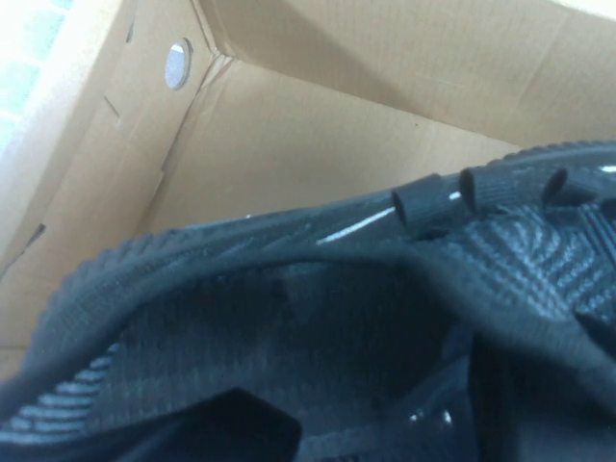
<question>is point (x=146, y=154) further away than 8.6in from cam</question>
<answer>yep</answer>
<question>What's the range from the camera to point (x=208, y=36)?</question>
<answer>approx. 34.8cm</answer>
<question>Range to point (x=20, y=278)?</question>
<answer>approx. 25.9cm</answer>
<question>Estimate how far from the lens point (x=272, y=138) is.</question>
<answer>approx. 35.6cm</answer>
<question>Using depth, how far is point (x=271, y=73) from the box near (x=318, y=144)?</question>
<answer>approx. 5.6cm</answer>
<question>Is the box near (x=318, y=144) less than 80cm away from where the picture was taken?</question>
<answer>yep</answer>
